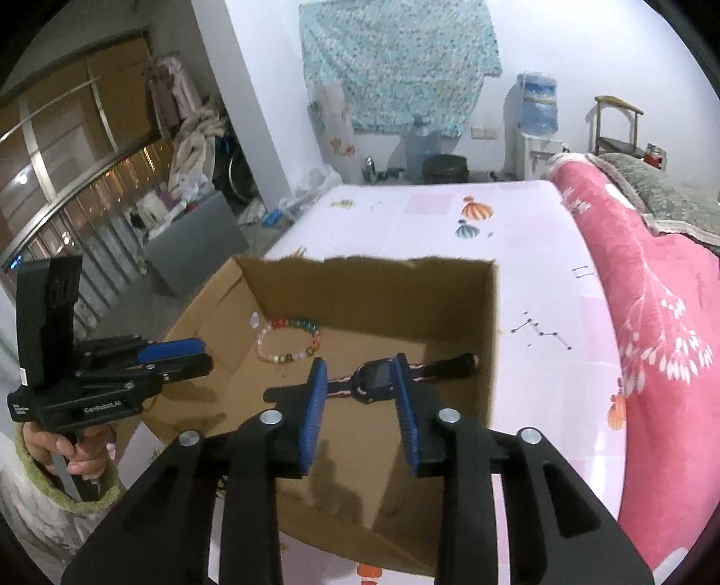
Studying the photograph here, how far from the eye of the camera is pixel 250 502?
0.045 meters

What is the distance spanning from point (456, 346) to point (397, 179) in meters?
1.783

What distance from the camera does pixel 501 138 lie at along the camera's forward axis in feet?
4.710

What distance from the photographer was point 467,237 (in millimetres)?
416

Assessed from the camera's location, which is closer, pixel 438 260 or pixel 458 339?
pixel 438 260

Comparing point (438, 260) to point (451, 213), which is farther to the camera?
point (451, 213)

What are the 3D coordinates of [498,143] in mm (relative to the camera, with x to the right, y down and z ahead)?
(949, -1033, 1469)

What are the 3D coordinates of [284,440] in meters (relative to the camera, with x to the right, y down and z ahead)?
(-0.021, 0.041, 0.069)

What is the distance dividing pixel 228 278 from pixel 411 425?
11.64 inches

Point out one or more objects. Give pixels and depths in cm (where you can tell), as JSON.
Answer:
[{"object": "open cardboard box", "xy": [488, 342]}, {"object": "multicoloured bead bracelet", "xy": [287, 339]}, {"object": "pink table", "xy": [553, 279], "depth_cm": 29.6}, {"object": "dark smartwatch", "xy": [373, 376], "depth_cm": 26.5}, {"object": "pink blanket", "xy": [653, 315]}]

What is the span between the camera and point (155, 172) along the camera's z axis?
1.802 metres

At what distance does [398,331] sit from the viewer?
0.301 m

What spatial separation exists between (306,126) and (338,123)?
0.245 meters

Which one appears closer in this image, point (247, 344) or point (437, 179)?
point (247, 344)

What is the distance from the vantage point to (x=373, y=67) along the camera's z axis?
4.411 ft

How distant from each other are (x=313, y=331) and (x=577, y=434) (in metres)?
0.316

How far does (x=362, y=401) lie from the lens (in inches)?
10.27

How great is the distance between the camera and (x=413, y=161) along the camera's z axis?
1.670m
